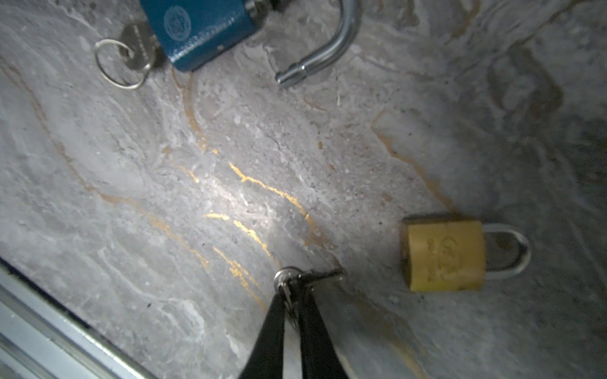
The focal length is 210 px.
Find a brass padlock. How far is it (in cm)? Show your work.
Location: (443, 250)
Opposite edges: (464, 221), (467, 289)
Apparent span = sqrt((467 - 464)**2 + (289 - 221)**2) = 68 px
Real span ~ 2.3 cm
Depth = focal length * real span / apparent span = 210 * 2.3 / 68 = 7.1 cm
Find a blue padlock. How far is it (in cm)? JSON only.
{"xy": [194, 29], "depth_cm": 7.7}
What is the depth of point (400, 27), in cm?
7.8
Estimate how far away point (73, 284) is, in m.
0.119
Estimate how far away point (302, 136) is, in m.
0.089
